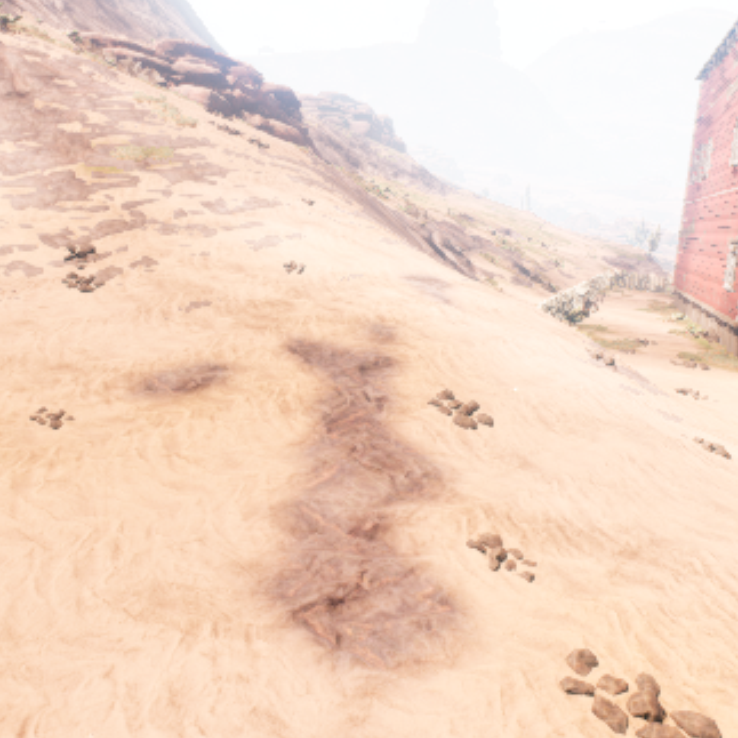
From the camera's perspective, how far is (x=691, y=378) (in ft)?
57.3

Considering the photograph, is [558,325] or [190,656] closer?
[190,656]

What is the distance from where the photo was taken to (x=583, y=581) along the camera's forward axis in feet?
20.5

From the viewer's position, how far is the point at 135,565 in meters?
5.53

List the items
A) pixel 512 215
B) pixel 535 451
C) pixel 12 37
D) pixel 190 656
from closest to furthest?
pixel 190 656
pixel 535 451
pixel 12 37
pixel 512 215

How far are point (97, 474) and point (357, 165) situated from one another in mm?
53551

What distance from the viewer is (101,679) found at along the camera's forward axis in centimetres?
447

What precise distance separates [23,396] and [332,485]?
3579 mm

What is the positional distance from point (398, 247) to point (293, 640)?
10563 mm

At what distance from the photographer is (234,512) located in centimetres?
631

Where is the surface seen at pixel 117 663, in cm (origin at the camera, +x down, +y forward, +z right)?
(169, 463, -150)

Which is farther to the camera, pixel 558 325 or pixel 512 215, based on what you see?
pixel 512 215

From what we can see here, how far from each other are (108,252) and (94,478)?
600 cm

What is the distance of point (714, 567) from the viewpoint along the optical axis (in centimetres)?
680

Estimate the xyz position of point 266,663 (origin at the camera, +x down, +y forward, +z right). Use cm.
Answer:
(173, 480, -64)

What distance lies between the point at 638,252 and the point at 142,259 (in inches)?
2361

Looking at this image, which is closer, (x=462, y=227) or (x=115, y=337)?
(x=115, y=337)

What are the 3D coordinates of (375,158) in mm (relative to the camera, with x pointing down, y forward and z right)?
(-18206, 60531, 551)

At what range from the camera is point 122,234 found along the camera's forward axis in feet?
39.5

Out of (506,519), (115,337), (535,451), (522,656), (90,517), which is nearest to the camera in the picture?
(522,656)

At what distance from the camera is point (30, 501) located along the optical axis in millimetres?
6144

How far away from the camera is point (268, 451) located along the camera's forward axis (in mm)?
7362

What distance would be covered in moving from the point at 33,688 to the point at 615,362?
11.1m
